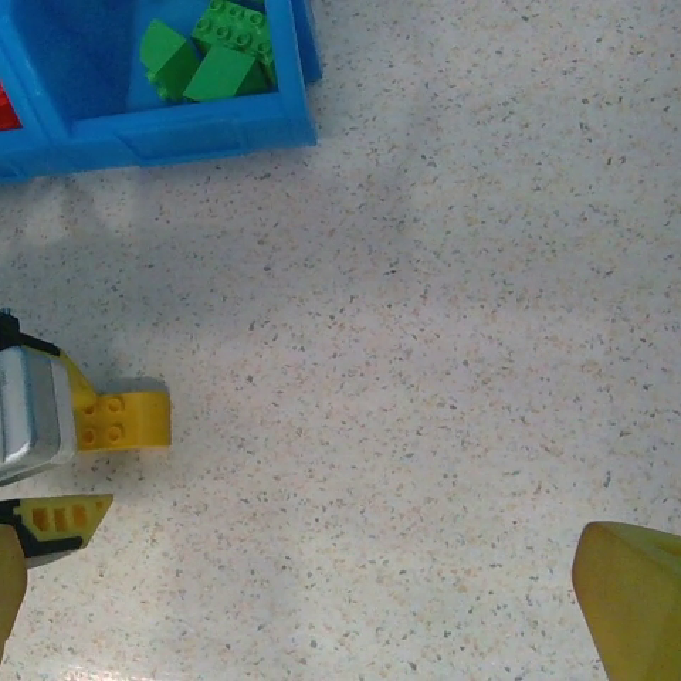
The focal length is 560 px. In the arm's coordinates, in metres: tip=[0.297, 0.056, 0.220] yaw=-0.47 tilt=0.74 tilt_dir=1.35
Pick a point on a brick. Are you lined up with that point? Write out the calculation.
Brick: at (124, 420)
Where the gripper would land if lowered straight down: (384, 508)
Gap right in the image ≈ -0.142 m
Gap up in the image ≈ 0.049 m
Image right, in the arm's axes = (cos(yaw), sin(yaw)) = (cos(-0.47), sin(-0.47)) = (0.892, -0.453)
Image up, in the arm's axes = (-sin(yaw), cos(yaw)) = (0.453, 0.892)
Move = gap right × image right + gap up × image up = -0.142 × (0.892, -0.453) + 0.049 × (0.453, 0.892) = (-0.104, 0.108) m
New position = tip + move = (0.297, 0.056) + (-0.104, 0.108) = (0.193, 0.164) m
Distance to move = √((-0.104)² + 0.108²) = 0.150 m
Lined up (within 0.02 m)? 0.150 ≥ 0.02, so no
